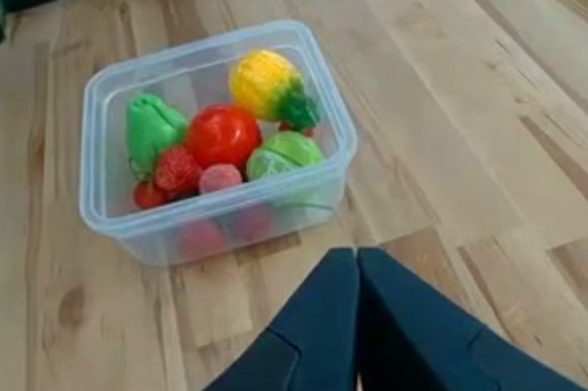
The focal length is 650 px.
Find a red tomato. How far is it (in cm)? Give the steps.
Position in the image: (223, 133)
Edge pixels: (187, 135), (261, 139)
Span in the image = sqrt((261 - 187)^2 + (139 - 135)^2) = 74 px
Real span: about 5.0 cm
Distance = focal length * real span / span in the image = 650 * 5.0 / 74 = 43.9 cm
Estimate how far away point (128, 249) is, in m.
0.39
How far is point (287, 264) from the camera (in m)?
0.40
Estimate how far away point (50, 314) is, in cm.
40.2
